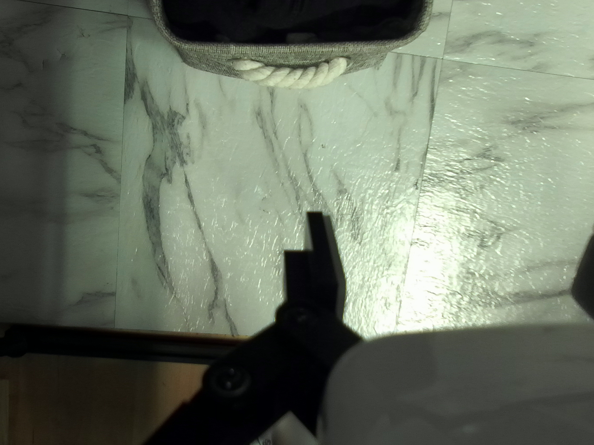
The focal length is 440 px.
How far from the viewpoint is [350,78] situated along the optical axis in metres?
0.451

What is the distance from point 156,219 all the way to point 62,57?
0.173 meters

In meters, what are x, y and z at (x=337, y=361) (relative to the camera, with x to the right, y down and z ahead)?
(0.008, 0.027, 0.086)

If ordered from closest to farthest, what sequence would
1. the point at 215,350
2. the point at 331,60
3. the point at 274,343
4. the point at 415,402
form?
the point at 415,402, the point at 274,343, the point at 331,60, the point at 215,350

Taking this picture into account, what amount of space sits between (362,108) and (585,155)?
25.5 cm

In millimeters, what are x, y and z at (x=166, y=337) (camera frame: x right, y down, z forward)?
(-141, 124, 469)

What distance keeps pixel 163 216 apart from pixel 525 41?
40.9 cm

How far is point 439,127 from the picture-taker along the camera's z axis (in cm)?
47.5

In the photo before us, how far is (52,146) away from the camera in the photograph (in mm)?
416

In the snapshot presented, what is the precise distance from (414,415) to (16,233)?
1.527ft

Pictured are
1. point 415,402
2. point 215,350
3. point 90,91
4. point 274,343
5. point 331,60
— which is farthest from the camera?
point 215,350

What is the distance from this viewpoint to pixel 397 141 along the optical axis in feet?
1.545

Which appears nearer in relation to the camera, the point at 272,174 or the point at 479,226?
the point at 272,174

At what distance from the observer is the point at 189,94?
428 millimetres

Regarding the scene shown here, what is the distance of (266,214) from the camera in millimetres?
462

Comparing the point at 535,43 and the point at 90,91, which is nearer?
the point at 90,91

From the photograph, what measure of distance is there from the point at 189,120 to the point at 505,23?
332 millimetres

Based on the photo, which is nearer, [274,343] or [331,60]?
[274,343]

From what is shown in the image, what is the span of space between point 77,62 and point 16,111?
74 millimetres

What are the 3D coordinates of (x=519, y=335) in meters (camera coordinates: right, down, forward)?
(0.038, 0.019, 0.078)

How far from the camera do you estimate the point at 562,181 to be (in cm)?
50.8

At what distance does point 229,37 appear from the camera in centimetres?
32.0

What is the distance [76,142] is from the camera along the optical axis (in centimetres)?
41.9
